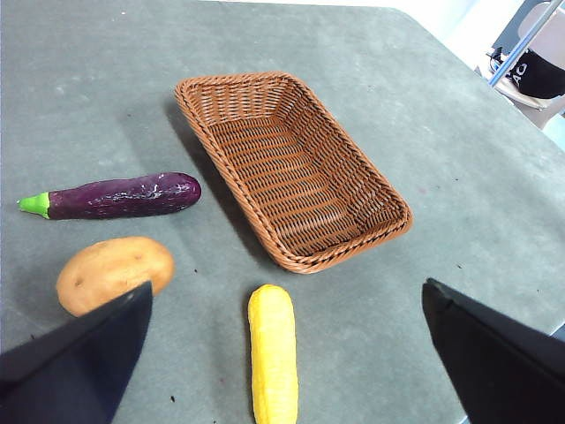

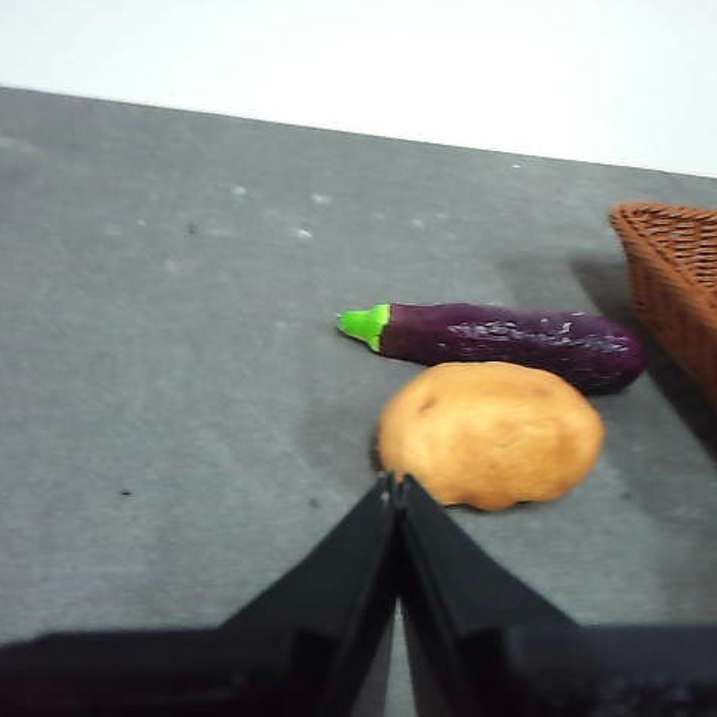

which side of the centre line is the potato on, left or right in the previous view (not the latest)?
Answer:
Left
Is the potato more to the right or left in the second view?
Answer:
Right
